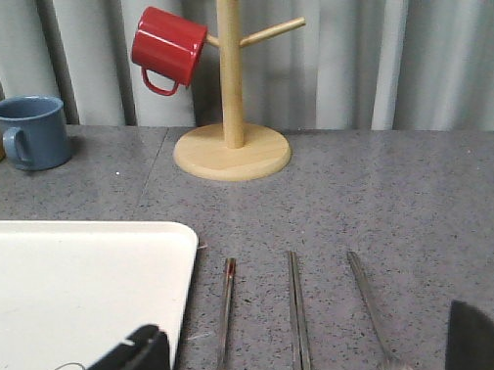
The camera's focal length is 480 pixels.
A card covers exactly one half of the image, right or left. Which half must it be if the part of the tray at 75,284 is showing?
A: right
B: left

A

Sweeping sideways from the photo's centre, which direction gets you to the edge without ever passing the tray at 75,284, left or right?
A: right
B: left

A

